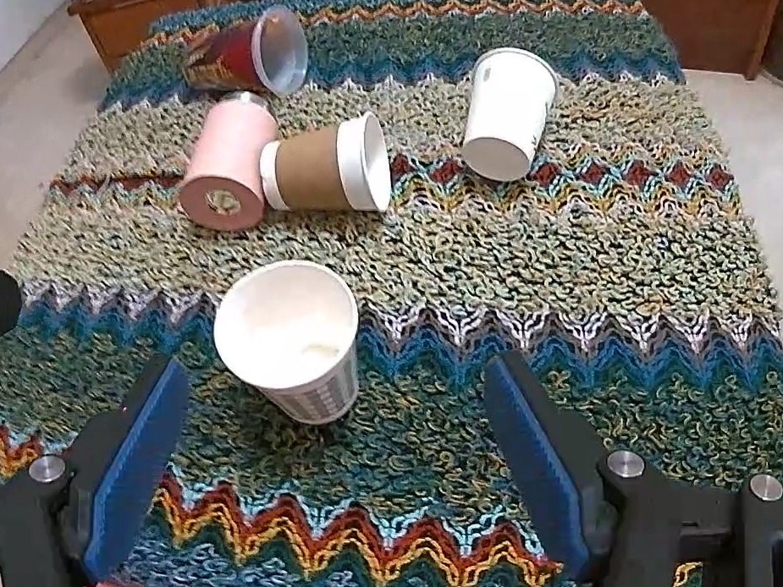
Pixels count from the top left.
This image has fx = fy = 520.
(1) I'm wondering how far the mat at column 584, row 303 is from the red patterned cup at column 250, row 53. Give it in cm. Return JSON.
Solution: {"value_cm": 35.4}
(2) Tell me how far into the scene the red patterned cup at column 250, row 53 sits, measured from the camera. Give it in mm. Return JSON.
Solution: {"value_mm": 462}
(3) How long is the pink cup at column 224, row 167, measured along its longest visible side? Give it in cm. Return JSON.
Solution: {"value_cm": 10.8}
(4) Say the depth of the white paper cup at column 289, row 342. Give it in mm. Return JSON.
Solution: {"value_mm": 255}
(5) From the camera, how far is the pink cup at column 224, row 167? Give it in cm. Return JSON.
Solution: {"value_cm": 36.9}
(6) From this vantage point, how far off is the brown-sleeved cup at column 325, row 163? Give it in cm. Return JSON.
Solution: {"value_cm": 35.9}
